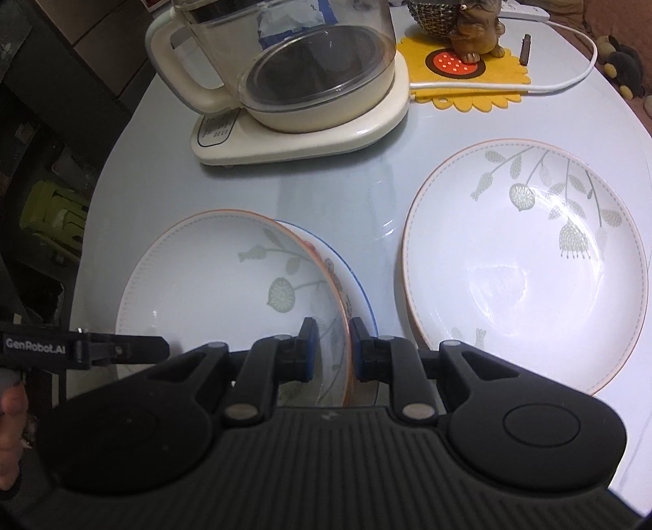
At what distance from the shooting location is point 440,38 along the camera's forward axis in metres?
0.291

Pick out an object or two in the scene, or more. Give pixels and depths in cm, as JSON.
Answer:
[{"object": "blue-rimmed bowl", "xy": [359, 294], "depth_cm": 15.6}, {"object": "tilted leaf plate", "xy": [228, 281], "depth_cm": 19.2}]

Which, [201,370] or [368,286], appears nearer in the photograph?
[201,370]

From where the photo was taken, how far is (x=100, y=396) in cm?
4.9

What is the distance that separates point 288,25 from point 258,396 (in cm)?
19.8

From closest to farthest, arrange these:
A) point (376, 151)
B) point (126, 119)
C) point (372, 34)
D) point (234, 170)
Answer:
point (372, 34)
point (376, 151)
point (234, 170)
point (126, 119)

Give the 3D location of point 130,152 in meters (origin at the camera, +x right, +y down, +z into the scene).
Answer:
(-0.334, -0.164, 0.407)

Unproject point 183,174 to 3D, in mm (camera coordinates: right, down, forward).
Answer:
(-176, -91, 323)

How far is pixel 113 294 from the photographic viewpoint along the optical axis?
0.285 metres

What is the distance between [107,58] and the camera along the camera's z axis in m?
0.790

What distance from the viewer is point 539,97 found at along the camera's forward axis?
0.234 metres

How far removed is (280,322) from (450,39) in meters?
0.361

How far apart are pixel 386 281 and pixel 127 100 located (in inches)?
52.86

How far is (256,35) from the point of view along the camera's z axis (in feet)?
0.512

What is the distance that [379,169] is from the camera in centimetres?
24.3

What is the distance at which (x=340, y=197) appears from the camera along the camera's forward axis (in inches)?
9.53

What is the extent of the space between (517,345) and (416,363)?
0.131 metres

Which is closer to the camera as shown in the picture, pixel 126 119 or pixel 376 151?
pixel 376 151
